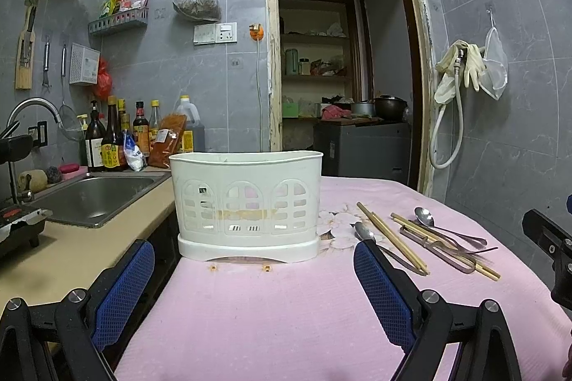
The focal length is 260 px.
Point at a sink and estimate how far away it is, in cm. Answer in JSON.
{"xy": [97, 190], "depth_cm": 69.8}
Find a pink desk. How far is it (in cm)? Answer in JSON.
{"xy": [271, 347], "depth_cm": 16.6}
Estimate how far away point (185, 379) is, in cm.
13.1
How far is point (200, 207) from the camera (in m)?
0.294
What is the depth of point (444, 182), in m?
0.947
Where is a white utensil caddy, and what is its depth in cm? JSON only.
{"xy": [249, 204], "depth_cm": 28.3}
